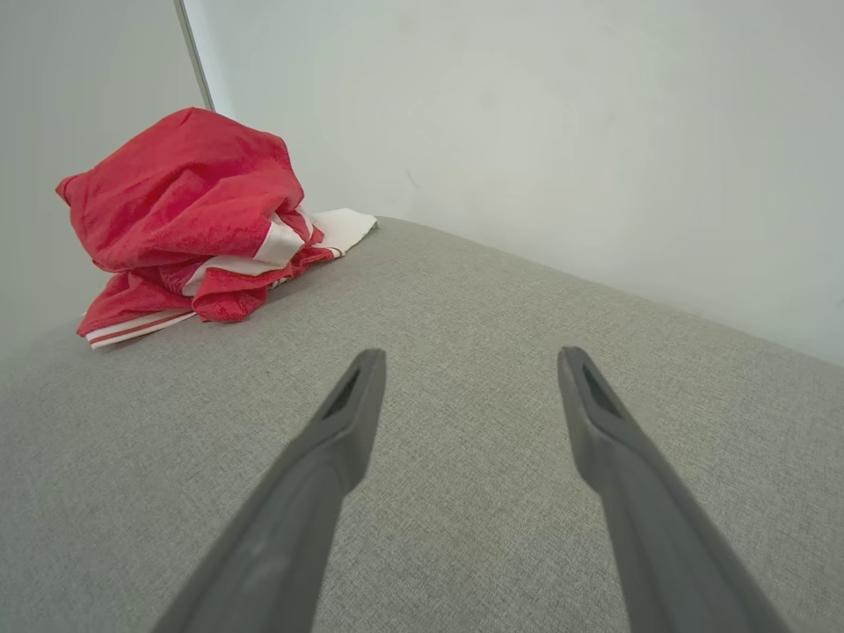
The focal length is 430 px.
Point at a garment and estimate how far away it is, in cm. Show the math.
Pixel: (188, 220)
Endpoints: (139, 134), (250, 314)
Span in pixels = sqrt((250 - 139)**2 + (314 - 134)**2) = 211 px
Actual span ~ 16.7 cm
Distance from the camera = focal length * actual span / span in pixels = 430 * 16.7 / 211 = 34.0 cm
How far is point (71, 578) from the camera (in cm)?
19.7
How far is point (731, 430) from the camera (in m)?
0.243
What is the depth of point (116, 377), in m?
0.305
